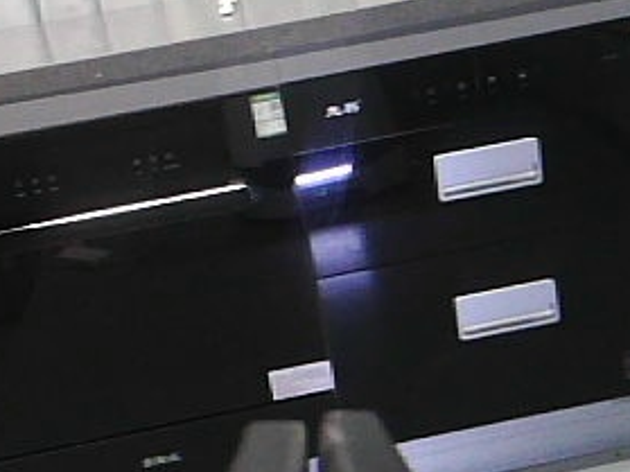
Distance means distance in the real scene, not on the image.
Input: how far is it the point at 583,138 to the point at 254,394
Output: Approximately 2.1 feet
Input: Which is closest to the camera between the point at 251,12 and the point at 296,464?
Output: The point at 296,464
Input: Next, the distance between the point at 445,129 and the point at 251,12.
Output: Approximately 1.2 feet
